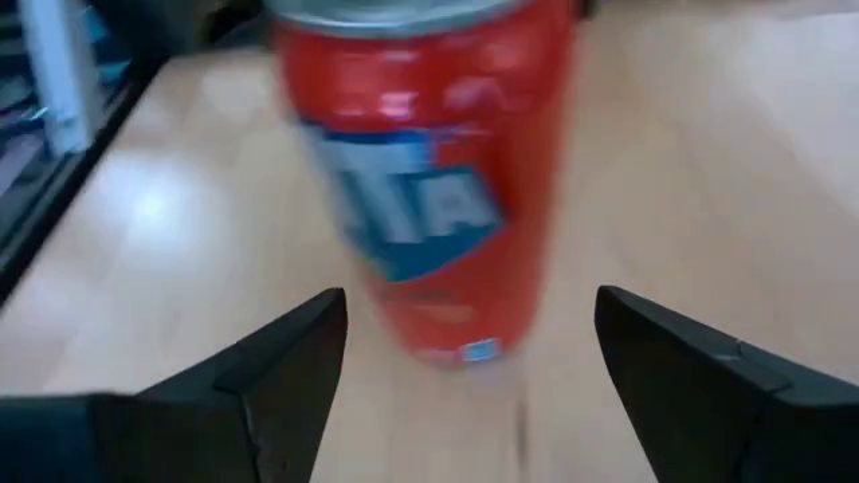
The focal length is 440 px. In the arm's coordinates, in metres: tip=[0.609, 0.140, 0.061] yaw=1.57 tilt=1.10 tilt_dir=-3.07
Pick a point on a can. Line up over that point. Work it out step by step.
Can: at (423, 175)
Where the gripper would land: (482, 402)
Error right in the picture ~ -0.005 m
Error up in the picture ~ 0.009 m
Picture right, in the arm's axes = (cos(yaw), sin(yaw)) = (cos(1.57), sin(1.57)) = (0.001, 1.000)
Picture up, in the arm's axes = (-sin(yaw), cos(yaw)) = (-1.000, 0.001)
Move = error right * picture right + error up * picture up = -0.005 * (0.001, 1.000) + 0.009 * (-1.000, 0.001) = (-0.009, -0.005) m
Goal = tip + move = (0.609, 0.140) + (-0.009, -0.005) = (0.600, 0.135) m
Distance to move = sqrt((-0.009)**2 + (-0.005)**2) = 0.010 m
Lined up to begin with (within 0.02 m)? 0.010 < 0.02, so yes
